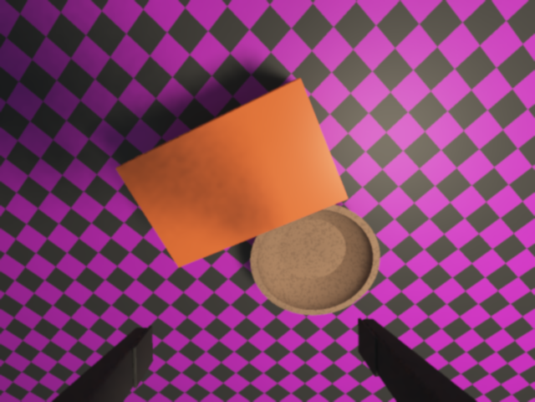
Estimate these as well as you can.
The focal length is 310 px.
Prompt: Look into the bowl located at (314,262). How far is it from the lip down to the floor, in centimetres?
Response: roughly 2 centimeters

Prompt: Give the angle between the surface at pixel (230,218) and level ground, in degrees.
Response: roughly 0°

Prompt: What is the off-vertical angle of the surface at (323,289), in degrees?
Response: roughly 47°

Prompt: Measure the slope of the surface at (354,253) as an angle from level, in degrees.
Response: roughly 42°

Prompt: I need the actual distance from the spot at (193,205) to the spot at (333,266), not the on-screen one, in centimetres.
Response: roughly 14 centimeters

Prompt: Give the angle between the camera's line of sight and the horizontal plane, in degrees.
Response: roughly 70°

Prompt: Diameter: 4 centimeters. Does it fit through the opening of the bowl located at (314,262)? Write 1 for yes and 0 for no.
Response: 1

